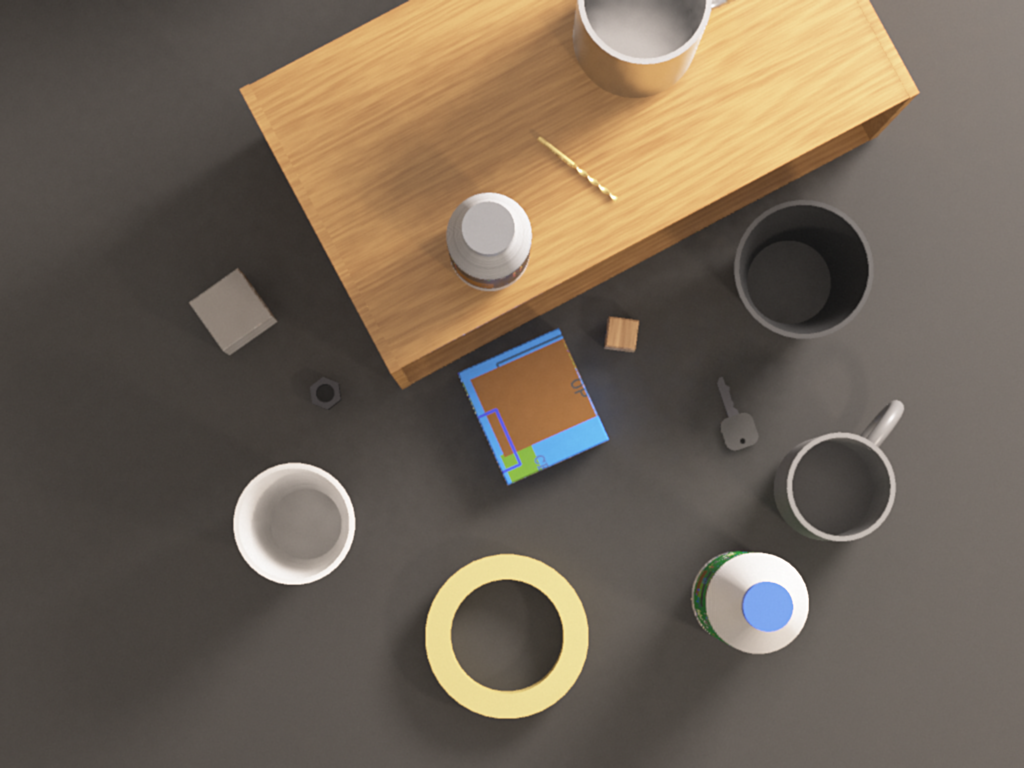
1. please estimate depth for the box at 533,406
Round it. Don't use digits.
One hundred sixty-two centimetres.
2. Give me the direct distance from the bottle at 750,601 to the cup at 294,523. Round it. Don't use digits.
Thirty-five centimetres.
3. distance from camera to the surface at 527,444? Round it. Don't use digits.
One hundred sixty-two centimetres.
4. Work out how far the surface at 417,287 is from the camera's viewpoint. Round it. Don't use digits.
One hundred forty-eight centimetres.
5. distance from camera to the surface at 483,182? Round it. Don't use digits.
One hundred forty-nine centimetres.
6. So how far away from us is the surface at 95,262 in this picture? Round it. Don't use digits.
One hundred sixty-five centimetres.
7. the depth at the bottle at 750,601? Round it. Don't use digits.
One hundred forty-five centimetres.
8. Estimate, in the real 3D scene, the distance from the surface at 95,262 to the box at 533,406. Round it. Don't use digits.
Thirty-one centimetres.
